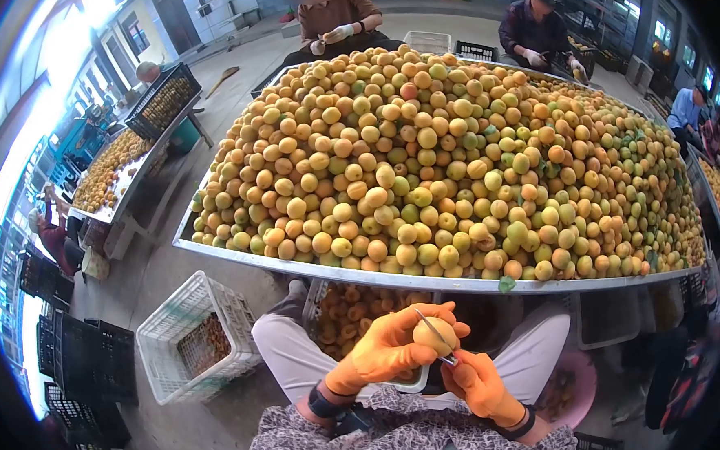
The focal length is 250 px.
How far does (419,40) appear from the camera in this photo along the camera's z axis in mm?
1483

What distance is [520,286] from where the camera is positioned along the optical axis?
1.361 ft

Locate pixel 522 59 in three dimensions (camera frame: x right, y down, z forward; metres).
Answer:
(0.837, -0.848, 0.870)

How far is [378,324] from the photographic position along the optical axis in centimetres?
24.8

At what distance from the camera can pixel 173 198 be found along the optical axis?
1.247 m

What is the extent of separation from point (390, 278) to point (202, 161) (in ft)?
5.587

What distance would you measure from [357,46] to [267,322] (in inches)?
55.75

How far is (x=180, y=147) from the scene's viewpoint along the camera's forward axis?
58.19 inches

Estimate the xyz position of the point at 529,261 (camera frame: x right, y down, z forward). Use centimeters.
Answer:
(37.2, 8.3, 45.2)

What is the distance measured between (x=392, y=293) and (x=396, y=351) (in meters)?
0.490

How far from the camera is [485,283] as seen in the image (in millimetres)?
431

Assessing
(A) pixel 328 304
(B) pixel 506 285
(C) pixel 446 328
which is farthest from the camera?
(A) pixel 328 304

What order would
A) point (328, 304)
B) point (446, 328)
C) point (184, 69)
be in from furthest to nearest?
point (184, 69)
point (328, 304)
point (446, 328)

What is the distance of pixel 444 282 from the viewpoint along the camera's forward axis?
0.456 meters

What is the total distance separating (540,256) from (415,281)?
0.279m

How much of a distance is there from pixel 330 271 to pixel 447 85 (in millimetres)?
542

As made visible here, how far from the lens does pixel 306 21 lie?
3.355 ft

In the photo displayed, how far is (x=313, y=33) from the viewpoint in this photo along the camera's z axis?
3.548ft

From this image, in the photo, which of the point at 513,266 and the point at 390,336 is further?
the point at 513,266

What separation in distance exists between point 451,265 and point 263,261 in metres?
0.407

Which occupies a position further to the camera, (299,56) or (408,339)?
(299,56)

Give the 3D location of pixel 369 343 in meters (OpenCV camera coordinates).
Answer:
(0.010, 0.126, 0.246)
